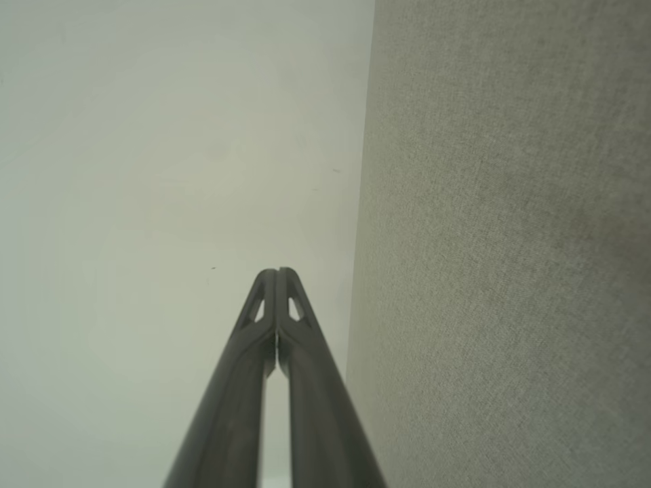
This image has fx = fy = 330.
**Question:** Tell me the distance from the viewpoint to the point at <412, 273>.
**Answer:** 29.1 cm

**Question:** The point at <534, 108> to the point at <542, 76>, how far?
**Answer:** 1.3 cm

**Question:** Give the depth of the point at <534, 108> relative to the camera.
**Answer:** 16.3 cm

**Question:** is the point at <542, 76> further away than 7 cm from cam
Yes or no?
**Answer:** yes

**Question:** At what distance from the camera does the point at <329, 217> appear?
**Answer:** 56.6 cm

